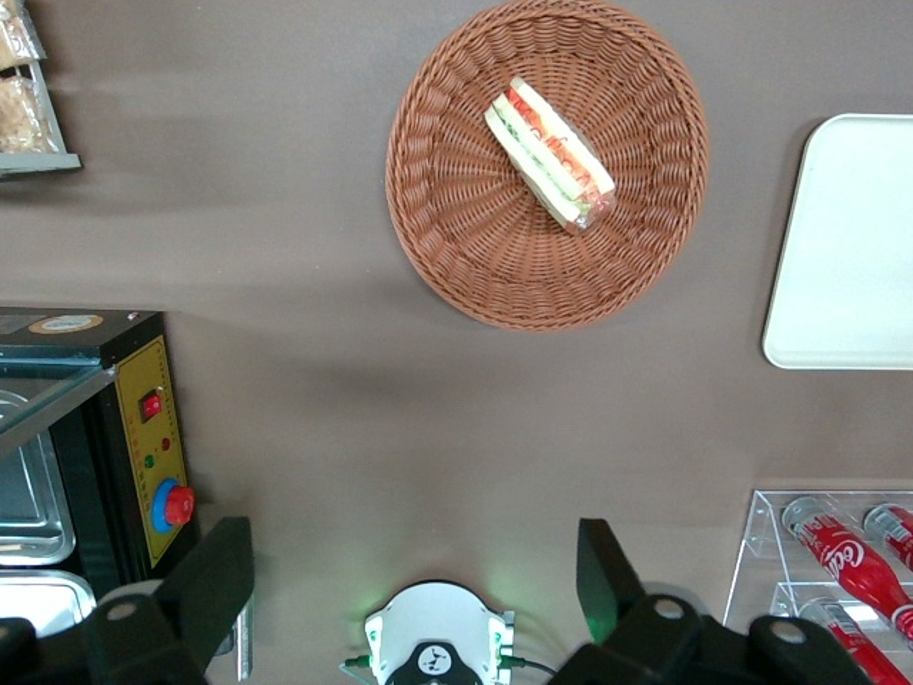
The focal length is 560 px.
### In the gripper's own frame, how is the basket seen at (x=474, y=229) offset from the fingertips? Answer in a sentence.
Move the gripper 29 mm to the right, 107 mm up and 422 mm forward.

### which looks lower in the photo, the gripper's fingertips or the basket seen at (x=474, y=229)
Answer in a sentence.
In the photo, the gripper's fingertips appear lower than the basket seen at (x=474, y=229).

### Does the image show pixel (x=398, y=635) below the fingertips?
Yep.

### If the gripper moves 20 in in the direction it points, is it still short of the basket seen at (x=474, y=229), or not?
nope

